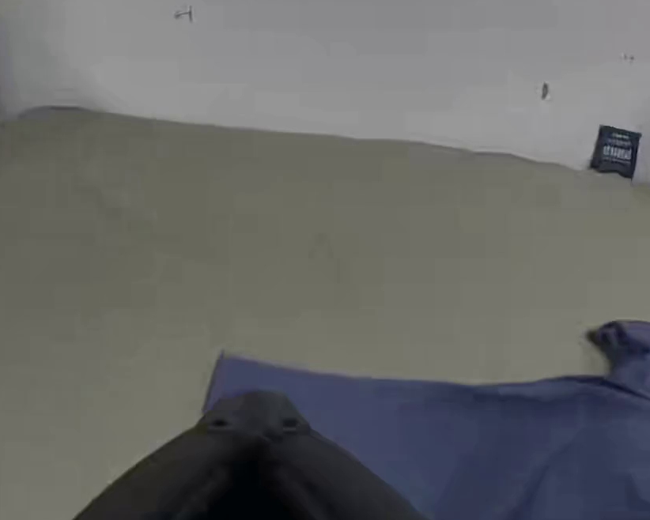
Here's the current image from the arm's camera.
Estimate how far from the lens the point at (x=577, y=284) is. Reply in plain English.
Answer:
The point at (x=577, y=284) appears at a camera distance of 608 millimeters.
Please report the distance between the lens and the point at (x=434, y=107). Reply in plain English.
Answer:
Measured from the camera, the point at (x=434, y=107) is 1102 millimeters away.
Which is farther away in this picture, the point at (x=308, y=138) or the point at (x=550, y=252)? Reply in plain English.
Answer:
Depth comparison of the point at (x=308, y=138) and the point at (x=550, y=252): the farther is the point at (x=308, y=138).
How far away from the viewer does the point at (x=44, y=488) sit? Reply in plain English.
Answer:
The distance from the camera to the point at (x=44, y=488) is 264 millimeters.
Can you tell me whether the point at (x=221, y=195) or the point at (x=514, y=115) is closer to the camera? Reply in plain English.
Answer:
When the point at (x=221, y=195) and the point at (x=514, y=115) are compared by distance to the camera, the closer is the point at (x=221, y=195).
